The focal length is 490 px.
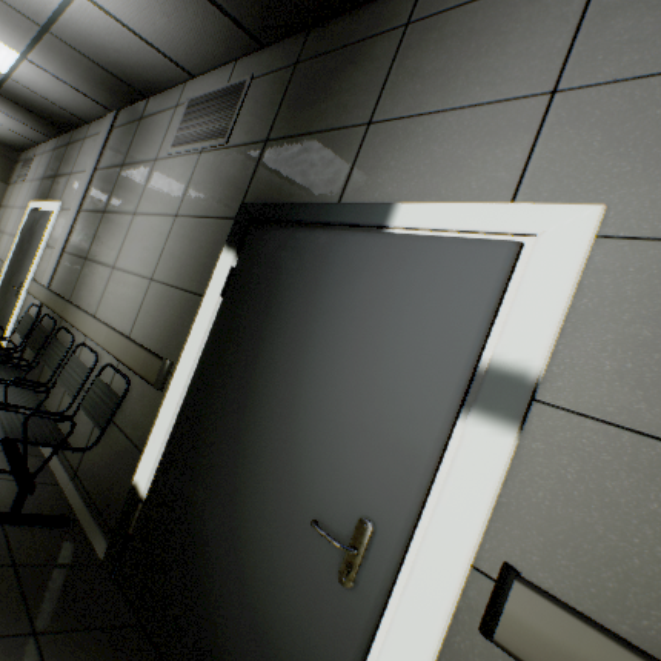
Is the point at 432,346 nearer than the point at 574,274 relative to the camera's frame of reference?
No

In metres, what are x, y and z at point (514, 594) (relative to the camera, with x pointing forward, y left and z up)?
(1.28, -0.45, -0.66)

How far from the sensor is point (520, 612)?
1257 millimetres

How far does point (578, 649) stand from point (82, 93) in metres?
6.08

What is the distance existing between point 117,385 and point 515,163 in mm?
2732

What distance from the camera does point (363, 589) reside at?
5.11 feet

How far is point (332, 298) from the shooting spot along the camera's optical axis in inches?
80.5

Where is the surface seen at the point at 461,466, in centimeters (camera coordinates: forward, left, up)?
(148, -37, -40)

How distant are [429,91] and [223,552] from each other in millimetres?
2091

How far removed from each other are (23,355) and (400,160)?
15.7ft

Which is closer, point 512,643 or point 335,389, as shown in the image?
point 512,643

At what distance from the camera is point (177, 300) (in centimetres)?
301

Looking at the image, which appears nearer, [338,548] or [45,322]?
[338,548]

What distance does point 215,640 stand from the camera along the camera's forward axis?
189 cm

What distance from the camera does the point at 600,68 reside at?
5.33ft

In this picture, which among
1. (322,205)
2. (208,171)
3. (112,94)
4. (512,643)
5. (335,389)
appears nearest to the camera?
(512,643)

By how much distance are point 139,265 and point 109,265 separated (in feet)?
2.01

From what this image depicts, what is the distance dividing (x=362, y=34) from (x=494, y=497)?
2.27 metres

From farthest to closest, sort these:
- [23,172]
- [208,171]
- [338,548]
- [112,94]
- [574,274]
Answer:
[23,172] → [112,94] → [208,171] → [338,548] → [574,274]

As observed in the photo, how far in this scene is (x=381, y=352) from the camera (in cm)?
180

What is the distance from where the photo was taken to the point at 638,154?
4.82ft

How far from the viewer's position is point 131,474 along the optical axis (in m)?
2.76

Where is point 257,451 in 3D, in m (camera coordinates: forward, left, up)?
(2.07, 0.32, -0.51)
